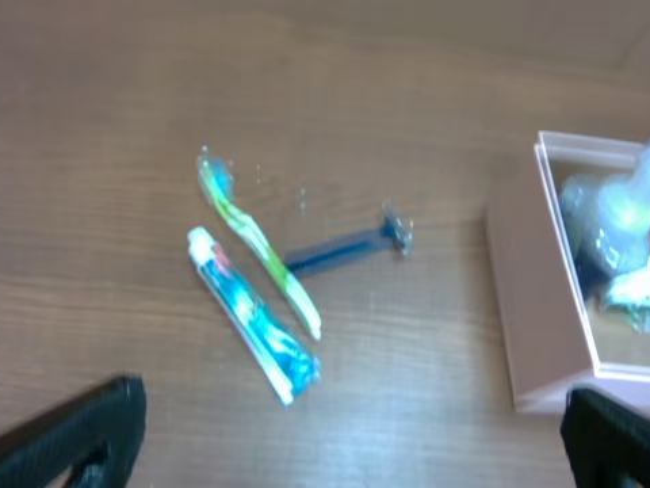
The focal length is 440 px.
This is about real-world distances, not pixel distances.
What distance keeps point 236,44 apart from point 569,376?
47.4 cm

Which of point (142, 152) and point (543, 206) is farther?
point (142, 152)

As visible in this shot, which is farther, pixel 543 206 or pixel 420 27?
pixel 420 27

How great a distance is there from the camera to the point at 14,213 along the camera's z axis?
376mm

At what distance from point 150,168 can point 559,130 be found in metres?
0.441

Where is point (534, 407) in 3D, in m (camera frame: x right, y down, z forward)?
(0.158, 0.123, 0.321)

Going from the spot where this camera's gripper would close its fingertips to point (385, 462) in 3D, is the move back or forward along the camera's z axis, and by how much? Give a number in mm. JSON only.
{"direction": "forward", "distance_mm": 207}

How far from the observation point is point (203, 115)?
451mm

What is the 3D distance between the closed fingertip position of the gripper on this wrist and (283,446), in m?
0.235

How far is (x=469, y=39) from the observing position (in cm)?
54.7

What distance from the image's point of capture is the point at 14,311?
1.100ft

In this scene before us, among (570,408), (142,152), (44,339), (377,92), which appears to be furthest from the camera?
(377,92)

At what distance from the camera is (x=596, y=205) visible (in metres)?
0.280

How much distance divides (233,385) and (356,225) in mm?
171

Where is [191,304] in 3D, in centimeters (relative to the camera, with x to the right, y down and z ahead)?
(-10.3, 4.7, 34.9)

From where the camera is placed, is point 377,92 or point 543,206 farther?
point 377,92

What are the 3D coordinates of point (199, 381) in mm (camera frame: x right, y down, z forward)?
(-89, 99, 320)

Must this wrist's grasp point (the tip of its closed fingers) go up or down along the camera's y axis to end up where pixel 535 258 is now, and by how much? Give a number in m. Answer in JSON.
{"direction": "up", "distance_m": 0.024}

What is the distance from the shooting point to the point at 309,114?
0.466m

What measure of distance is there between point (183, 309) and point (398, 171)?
0.239 metres

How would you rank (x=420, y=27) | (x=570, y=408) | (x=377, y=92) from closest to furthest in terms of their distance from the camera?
(x=570, y=408), (x=377, y=92), (x=420, y=27)

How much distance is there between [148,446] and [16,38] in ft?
1.474

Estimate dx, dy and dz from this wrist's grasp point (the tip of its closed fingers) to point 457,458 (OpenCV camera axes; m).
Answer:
(0.090, 0.119, 0.212)

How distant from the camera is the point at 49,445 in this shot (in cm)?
7.0

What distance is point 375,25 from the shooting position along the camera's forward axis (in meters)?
0.541

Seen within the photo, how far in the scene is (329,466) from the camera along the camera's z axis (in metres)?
0.299

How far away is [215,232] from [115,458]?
305 mm
